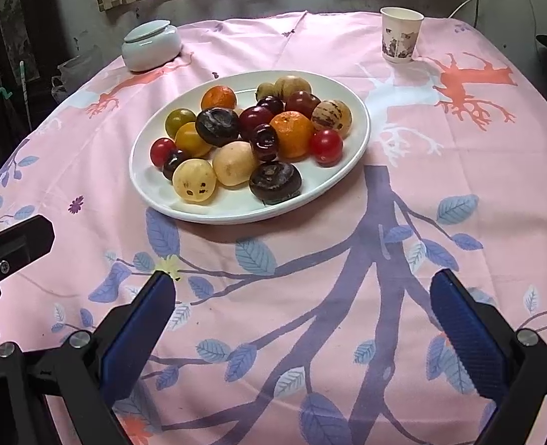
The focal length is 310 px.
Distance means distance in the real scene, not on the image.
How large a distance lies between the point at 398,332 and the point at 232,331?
112 mm

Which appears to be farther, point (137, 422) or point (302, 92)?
point (302, 92)

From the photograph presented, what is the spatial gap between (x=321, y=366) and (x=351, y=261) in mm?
83

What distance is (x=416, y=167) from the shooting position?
10.60 inches

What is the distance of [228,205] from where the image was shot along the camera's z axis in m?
0.274

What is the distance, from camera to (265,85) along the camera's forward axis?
1.146ft

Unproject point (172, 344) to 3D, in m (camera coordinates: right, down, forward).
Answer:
(-0.074, 0.089, 0.203)

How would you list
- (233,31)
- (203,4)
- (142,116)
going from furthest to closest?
(203,4)
(233,31)
(142,116)

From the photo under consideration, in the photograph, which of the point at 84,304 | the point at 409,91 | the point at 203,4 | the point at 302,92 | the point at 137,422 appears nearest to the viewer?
the point at 137,422

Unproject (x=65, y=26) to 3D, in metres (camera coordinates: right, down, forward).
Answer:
(-1.211, -1.020, 1.164)

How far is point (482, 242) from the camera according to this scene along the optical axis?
208 millimetres

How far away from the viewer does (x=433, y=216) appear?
0.763 feet

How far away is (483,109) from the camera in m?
0.304

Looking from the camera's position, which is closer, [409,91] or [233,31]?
[409,91]

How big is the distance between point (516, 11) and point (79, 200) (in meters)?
1.470

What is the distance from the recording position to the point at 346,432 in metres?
0.151

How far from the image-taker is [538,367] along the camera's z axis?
1.83 inches

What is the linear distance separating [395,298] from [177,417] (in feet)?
0.558

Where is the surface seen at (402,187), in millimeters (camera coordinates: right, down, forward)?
(115, -30, 257)

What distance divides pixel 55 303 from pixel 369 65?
0.525 meters

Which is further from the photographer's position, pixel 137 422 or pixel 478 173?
pixel 478 173

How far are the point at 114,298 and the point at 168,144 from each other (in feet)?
0.532

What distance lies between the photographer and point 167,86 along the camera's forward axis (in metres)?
0.465
